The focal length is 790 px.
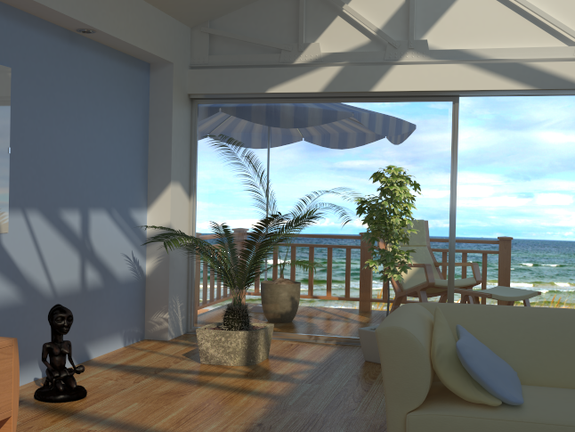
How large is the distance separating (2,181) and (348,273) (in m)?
2.90

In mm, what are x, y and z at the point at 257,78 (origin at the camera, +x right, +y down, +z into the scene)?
(-241, -1108, 6380)

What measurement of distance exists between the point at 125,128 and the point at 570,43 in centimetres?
338

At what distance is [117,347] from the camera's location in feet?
19.3

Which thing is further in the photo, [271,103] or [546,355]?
[271,103]

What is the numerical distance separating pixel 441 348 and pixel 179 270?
366 cm

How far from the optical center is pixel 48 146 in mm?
4896

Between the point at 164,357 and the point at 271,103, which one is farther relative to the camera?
the point at 271,103

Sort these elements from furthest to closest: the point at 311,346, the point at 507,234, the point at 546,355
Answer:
the point at 507,234 → the point at 311,346 → the point at 546,355

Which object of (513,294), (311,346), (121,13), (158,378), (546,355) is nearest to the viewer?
(546,355)

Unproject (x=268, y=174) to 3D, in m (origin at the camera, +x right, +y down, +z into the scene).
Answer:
(-0.16, -0.34, 6.49)

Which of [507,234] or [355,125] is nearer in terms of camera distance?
[355,125]

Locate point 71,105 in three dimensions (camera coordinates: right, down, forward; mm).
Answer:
(-1407, -720, 5150)

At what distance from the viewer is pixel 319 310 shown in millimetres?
6398

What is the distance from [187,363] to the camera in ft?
17.8

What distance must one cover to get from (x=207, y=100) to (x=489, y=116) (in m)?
6.93

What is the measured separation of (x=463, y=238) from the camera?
1243 cm

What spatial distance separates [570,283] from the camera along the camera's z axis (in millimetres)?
12098

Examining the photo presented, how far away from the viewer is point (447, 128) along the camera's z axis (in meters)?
6.12

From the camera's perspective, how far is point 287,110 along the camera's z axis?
6446 mm

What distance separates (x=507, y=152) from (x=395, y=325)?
9768mm

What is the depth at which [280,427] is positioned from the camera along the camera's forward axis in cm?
393

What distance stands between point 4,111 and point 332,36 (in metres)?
2.85
